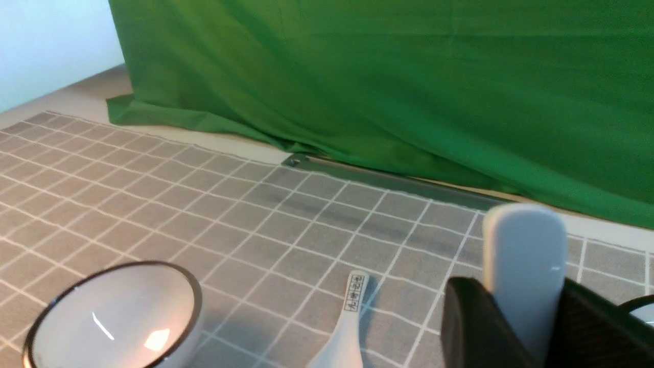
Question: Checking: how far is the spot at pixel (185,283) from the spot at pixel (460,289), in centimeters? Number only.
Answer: 27.8

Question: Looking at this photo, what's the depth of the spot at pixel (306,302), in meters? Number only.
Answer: 0.383

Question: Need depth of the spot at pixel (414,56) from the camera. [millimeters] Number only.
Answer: 467

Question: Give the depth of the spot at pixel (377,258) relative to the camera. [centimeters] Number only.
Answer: 41.8

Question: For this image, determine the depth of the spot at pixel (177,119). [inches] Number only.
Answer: 26.4

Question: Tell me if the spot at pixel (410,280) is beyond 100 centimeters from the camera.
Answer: No.

